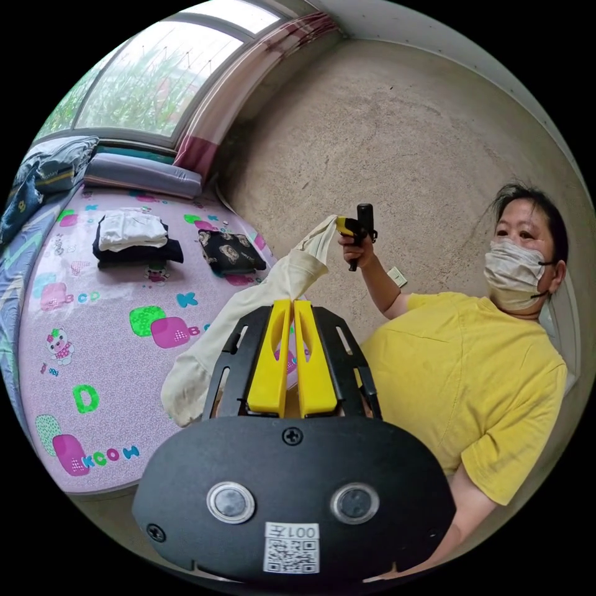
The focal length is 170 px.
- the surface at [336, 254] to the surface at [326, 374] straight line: 109 centimeters
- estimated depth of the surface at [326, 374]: 7 centimeters
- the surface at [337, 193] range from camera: 102 centimeters
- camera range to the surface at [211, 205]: 147 centimeters
